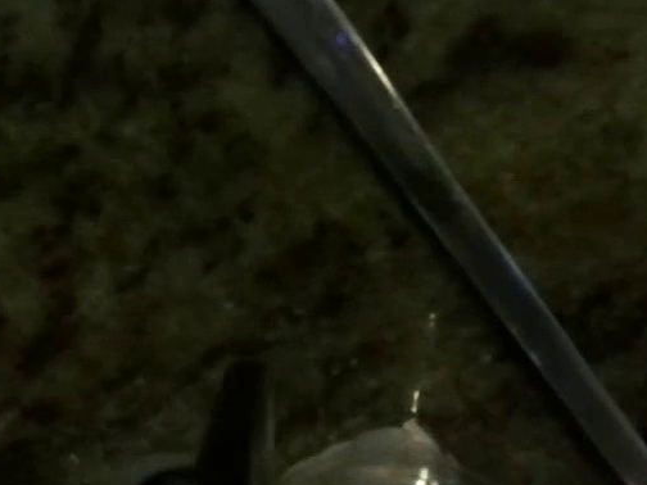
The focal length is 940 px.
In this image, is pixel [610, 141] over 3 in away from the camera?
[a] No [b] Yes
b
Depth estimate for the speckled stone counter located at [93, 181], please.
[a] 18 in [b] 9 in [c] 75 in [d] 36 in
b
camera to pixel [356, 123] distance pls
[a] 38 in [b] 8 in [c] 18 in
b
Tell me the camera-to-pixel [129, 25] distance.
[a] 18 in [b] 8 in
b
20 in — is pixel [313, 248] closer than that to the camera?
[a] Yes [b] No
a
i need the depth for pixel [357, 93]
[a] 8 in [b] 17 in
a
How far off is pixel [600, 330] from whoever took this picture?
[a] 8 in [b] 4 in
a
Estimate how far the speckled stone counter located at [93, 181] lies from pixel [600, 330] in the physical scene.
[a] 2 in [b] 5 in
b
